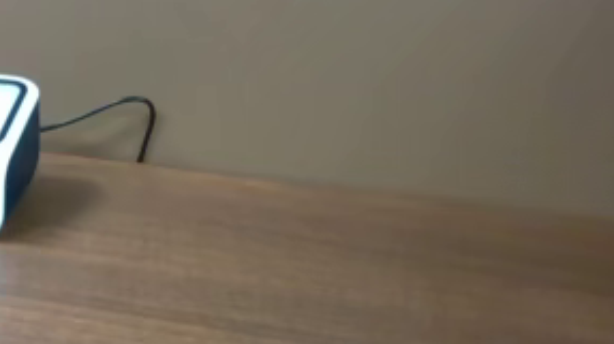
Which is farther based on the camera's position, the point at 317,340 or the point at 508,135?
the point at 508,135

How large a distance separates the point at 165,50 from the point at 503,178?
317 mm

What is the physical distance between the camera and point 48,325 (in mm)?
395

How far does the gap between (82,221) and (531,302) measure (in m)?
0.330

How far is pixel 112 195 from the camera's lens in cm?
56.1

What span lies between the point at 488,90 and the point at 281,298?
26.9cm

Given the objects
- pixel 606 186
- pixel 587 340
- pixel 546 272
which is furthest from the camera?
pixel 606 186

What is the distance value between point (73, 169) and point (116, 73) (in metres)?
0.094

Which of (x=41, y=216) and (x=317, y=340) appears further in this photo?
(x=41, y=216)

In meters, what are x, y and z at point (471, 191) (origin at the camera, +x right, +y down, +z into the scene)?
(0.144, 0.018, 0.646)

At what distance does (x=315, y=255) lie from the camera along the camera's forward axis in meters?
0.520

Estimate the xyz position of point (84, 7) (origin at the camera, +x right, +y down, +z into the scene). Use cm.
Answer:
(-19.1, -14.2, 58.0)

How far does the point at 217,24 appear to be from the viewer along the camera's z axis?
586 mm

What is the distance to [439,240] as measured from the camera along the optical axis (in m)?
0.571

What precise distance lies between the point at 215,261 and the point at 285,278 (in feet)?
0.170

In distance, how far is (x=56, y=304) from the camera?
1.359 ft

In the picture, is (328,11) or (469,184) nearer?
(328,11)

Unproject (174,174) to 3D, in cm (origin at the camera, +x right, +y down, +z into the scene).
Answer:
(-12.0, 0.2, 61.7)

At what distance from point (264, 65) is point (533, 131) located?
0.236 meters

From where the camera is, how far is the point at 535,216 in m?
0.641

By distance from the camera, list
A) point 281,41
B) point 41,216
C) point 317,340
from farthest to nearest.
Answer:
point 281,41, point 41,216, point 317,340

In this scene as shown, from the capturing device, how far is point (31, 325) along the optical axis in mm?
392

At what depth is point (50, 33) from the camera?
589 mm
